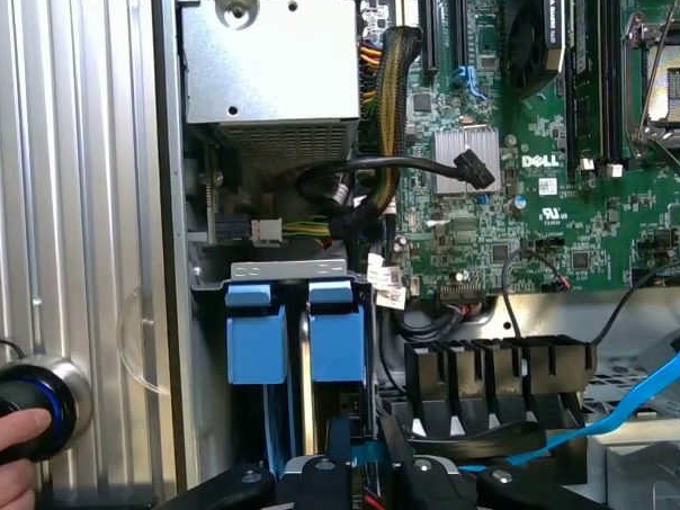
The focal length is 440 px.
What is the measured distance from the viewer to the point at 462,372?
0.791ft

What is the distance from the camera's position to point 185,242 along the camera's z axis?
0.157 metres

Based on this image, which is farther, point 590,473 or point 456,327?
point 456,327

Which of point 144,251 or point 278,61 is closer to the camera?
point 278,61

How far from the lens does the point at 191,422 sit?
0.515ft

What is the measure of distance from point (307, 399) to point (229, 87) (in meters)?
0.125

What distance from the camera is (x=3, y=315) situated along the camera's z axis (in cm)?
32.4

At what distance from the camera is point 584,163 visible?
30.2cm

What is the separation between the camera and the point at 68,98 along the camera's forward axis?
32.6 cm

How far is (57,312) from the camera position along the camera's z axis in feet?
1.071

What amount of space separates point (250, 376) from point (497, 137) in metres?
0.235

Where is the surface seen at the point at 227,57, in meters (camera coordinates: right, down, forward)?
(-0.041, -0.072, 0.161)

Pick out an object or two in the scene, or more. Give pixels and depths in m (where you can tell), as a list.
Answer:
- blue data cable (629, 403)
- round knob (28, 397): 0.283 m

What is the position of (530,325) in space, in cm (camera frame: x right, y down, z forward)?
(14.5, 5.4, 33.6)

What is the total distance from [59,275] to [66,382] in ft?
0.261

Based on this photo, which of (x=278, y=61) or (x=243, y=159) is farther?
(x=243, y=159)

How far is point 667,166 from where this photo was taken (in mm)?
325

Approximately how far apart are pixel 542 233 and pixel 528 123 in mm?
80
